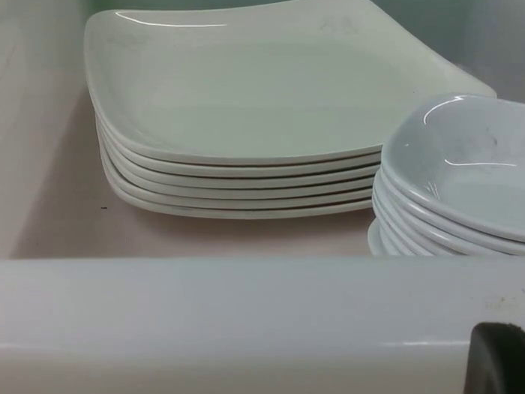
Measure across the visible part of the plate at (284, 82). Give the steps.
Physical size ≈ 23.5 cm
Edges: (91, 95), (458, 68)
Size in the image = √((458 - 91)² + (95 - 68)²) = 368 px
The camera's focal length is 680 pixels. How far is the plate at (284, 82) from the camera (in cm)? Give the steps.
Depth = focal length · physical size / size in the image = 680 · 23.5 / 368 = 43.4 cm
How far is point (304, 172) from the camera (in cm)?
36.3
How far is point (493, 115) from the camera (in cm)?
34.4
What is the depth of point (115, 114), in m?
0.397
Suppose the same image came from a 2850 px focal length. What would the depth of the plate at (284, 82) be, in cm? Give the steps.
Depth = focal length · physical size / size in the image = 2850 · 23.5 / 368 = 182.0 cm
